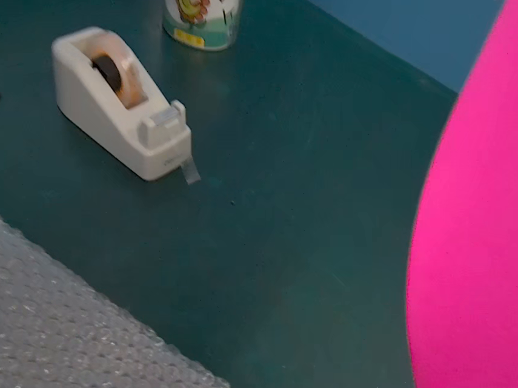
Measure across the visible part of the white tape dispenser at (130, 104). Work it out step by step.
Actual span ≈ 6.0 cm
Endpoints: (94, 139), (154, 83)
Span in the image = √((154 − 94)² + (139 − 83)²) = 82 px
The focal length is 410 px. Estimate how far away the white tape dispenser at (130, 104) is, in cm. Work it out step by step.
Depth = focal length × actual span / span in the image = 410 × 6.0 / 82 = 30.0 cm
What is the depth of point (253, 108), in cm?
37.4
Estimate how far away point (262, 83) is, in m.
0.40
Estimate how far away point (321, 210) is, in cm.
32.5
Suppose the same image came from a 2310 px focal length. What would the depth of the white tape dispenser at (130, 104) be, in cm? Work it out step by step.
Depth = focal length × actual span / span in the image = 2310 × 6.0 / 82 = 169.0 cm
